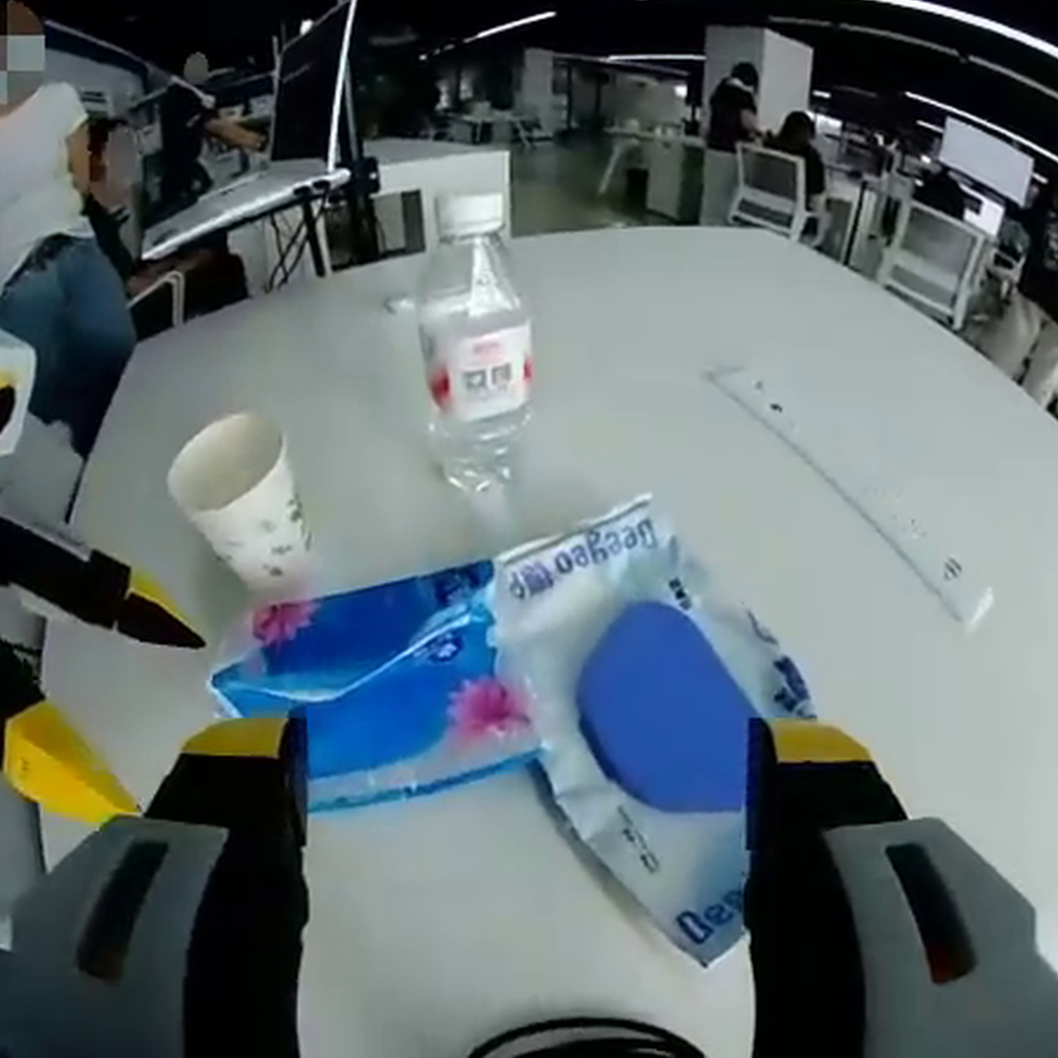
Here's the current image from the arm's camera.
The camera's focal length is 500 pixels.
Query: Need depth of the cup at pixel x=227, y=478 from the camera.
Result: The cup at pixel x=227, y=478 sits about 0.245 metres away.
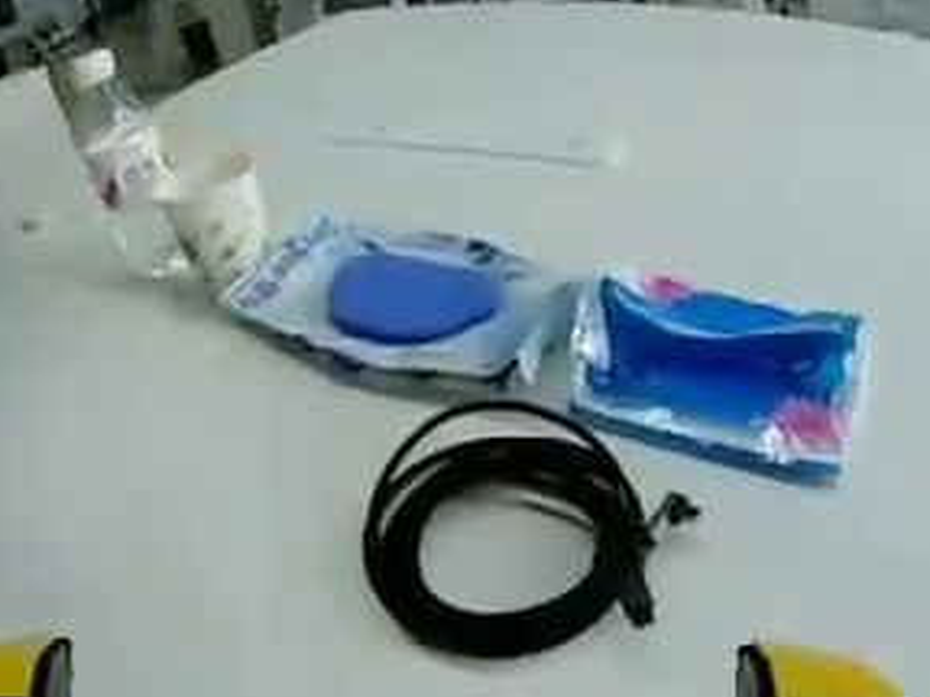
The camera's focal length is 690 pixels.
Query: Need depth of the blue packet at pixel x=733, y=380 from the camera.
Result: The blue packet at pixel x=733, y=380 sits about 0.282 metres away.
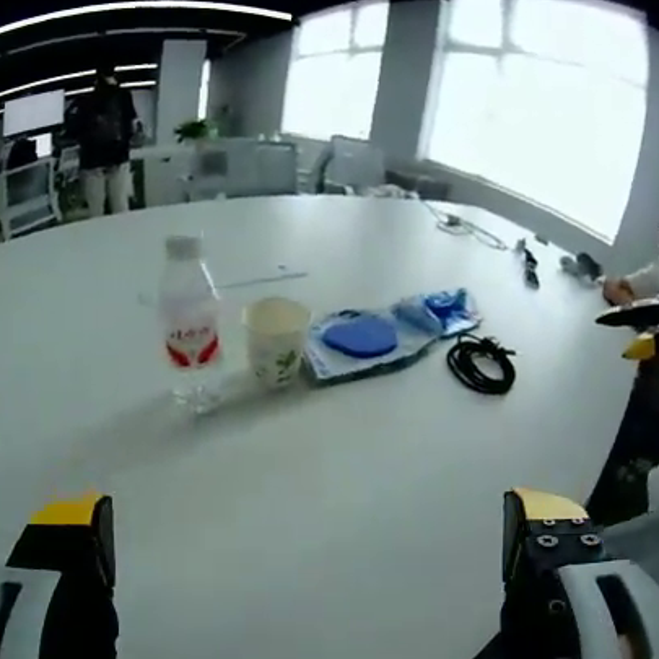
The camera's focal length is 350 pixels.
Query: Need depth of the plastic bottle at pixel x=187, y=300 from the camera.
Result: The plastic bottle at pixel x=187, y=300 sits about 0.256 metres away.
